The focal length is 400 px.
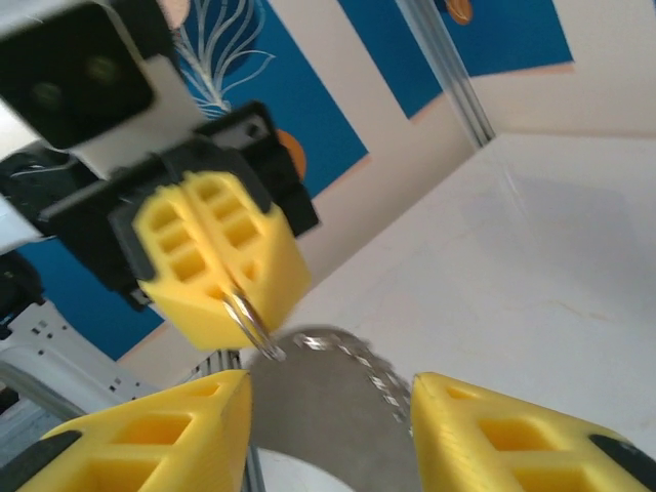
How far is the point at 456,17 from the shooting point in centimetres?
72.4

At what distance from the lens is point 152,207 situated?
5.60 inches

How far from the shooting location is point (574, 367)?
38.5 centimetres

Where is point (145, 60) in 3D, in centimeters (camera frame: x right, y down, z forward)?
(-6.3, -6.4, 13.8)

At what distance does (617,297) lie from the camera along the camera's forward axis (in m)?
0.412

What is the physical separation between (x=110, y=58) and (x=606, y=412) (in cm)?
42.6

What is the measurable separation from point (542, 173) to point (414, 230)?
0.757 feet

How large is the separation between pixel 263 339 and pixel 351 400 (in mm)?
36

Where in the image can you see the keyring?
[249,321]

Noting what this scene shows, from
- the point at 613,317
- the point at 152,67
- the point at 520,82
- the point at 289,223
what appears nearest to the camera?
the point at 152,67

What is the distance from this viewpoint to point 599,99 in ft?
1.938

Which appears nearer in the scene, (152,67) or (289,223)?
(152,67)

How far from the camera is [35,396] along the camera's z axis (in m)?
0.690

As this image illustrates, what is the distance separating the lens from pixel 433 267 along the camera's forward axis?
0.636m

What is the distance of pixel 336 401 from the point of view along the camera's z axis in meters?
0.128

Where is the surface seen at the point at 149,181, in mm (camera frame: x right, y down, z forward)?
(-71, -26, 160)

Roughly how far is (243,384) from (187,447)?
0.079 ft

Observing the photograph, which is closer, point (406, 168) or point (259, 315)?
point (259, 315)
